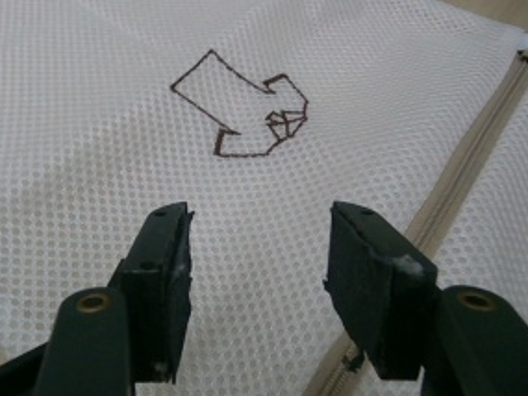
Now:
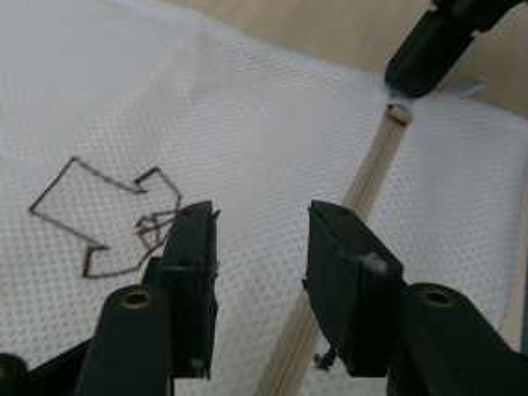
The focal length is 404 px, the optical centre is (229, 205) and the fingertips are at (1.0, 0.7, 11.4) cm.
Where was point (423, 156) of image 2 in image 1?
out of view
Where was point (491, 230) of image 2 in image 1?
out of view
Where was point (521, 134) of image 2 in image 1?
out of view
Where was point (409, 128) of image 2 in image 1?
out of view
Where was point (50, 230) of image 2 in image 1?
[188, 108]
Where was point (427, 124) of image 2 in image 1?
out of view
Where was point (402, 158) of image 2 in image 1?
out of view
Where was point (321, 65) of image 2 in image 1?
[448, 8]
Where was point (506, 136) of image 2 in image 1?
out of view
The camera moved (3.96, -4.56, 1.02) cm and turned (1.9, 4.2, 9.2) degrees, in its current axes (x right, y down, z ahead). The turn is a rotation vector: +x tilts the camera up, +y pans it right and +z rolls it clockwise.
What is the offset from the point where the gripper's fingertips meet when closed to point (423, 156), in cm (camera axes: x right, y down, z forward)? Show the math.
In image 1: out of view, so can't triangulate
Depth by eye: about 20.5 cm
Right of the camera = (x - centre x) * depth / focal length = (423 - 229) * 20.5 / 404 = 9.8 cm
Down from the camera = (y - centre y) * depth / focal length = (156 - 205) * 20.5 / 404 = -2.5 cm
Offset = (right, down, depth) - fingertips = (9.8, -2.5, 20.5) - (1.0, 0.7, 11.4) = (8.8, -3.2, 9.1) cm
Would closing now pinch that exact spot? no
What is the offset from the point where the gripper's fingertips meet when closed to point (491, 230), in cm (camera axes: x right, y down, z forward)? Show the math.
In image 1: out of view, so can't triangulate
Depth by eye: about 18.3 cm
Right of the camera = (x - centre x) * depth / focal length = (491 - 229) * 18.3 / 404 = 11.9 cm
Down from the camera = (y - centre y) * depth / focal length = (230 - 205) * 18.3 / 404 = 1.1 cm
Offset = (right, down, depth) - fingertips = (11.9, 1.1, 18.3) - (1.0, 0.7, 11.4) = (10.9, 0.4, 6.9) cm
Would closing now pinch that exact spot? no
